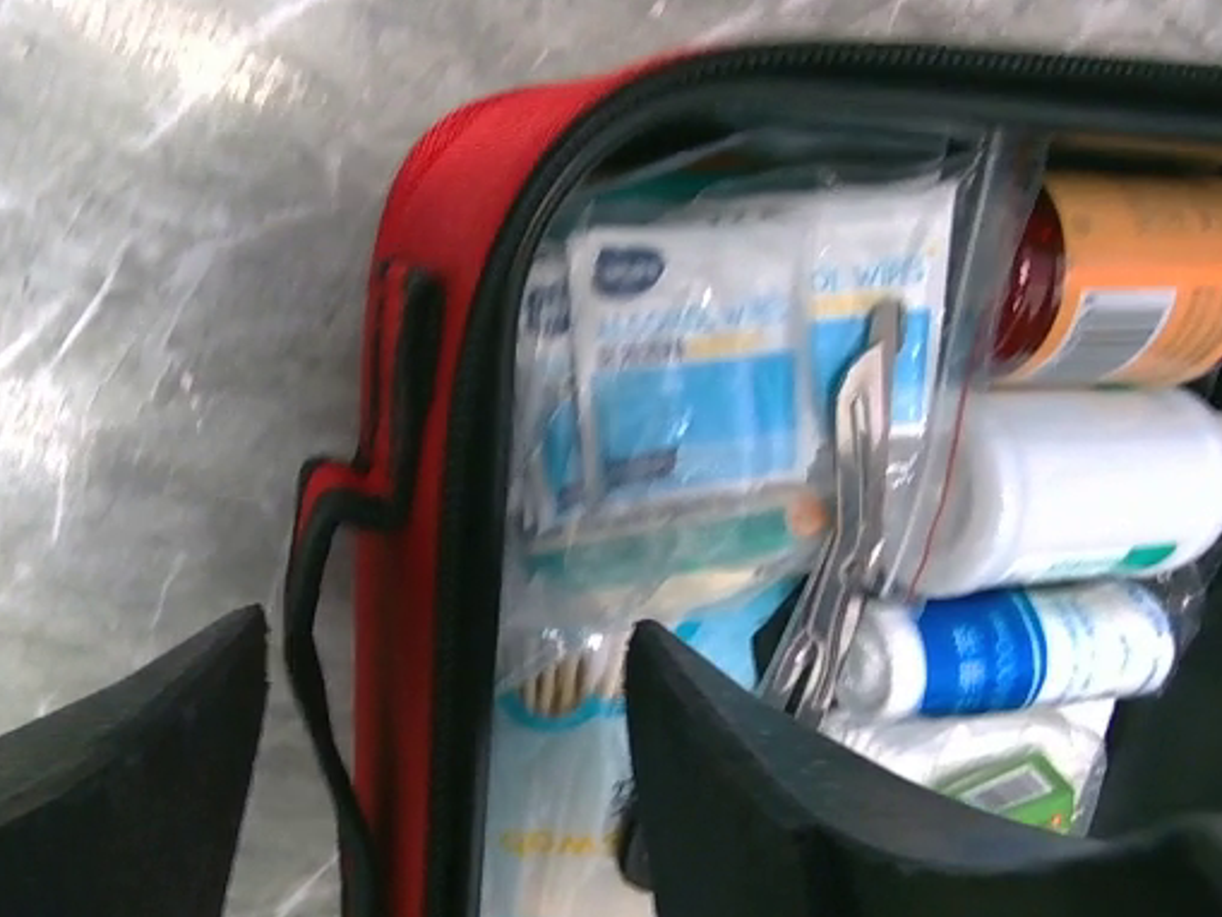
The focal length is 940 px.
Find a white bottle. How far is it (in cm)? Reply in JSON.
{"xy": [1086, 481], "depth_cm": 19.3}
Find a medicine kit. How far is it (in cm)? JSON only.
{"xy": [416, 399], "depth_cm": 12.7}
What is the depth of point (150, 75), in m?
0.17
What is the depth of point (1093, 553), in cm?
20.0
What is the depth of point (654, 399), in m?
0.17
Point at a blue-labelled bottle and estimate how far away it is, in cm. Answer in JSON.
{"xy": [1026, 646], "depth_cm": 21.6}
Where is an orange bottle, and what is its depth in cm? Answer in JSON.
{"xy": [1134, 277], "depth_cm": 17.4}
